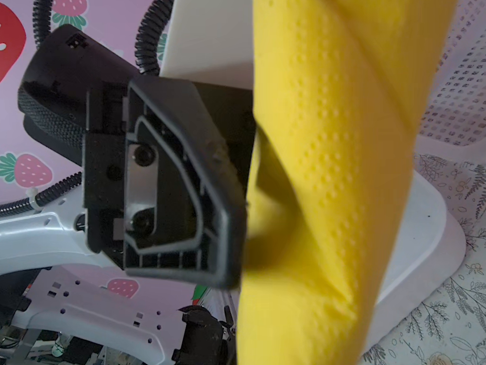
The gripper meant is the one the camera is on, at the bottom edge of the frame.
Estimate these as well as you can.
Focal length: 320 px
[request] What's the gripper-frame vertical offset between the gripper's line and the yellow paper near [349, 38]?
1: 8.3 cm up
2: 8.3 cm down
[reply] 1
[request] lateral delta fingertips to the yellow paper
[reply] 1.4 cm to the right
